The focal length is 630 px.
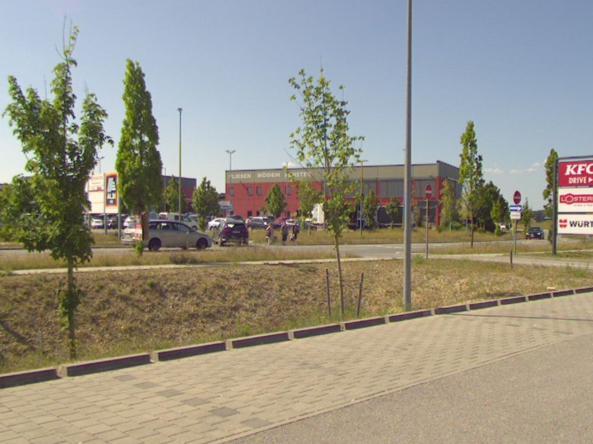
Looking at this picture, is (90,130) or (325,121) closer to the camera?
(90,130)

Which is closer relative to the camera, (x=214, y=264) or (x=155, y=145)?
(x=214, y=264)

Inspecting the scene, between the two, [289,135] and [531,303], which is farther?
[289,135]

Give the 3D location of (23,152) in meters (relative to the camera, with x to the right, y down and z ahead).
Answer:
(-4.79, -1.18, 10.88)

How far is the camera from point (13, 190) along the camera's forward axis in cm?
1116

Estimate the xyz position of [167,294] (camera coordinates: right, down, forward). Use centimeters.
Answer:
(-331, 178, 1599)

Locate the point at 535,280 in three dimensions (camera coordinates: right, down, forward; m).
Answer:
(6.53, 1.56, 17.69)

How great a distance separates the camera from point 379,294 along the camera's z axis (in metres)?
18.8

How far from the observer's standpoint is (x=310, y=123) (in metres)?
16.1

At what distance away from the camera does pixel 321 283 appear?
18938 millimetres

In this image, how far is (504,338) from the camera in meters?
8.71

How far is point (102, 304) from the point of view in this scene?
14575 mm

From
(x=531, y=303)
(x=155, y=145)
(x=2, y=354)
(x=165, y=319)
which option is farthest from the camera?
(x=155, y=145)

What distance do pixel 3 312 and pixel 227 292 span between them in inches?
231

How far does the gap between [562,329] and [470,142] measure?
27.2m

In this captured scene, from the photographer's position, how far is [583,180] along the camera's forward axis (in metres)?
28.9

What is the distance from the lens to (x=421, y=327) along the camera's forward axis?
968 cm

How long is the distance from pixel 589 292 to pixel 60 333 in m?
11.9

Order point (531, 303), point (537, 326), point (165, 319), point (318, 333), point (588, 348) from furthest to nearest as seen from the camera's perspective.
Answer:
point (165, 319)
point (531, 303)
point (537, 326)
point (318, 333)
point (588, 348)

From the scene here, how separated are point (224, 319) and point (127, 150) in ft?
27.4

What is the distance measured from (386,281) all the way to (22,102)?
12297mm

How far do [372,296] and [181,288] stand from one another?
573 cm

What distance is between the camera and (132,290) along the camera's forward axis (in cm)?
1550
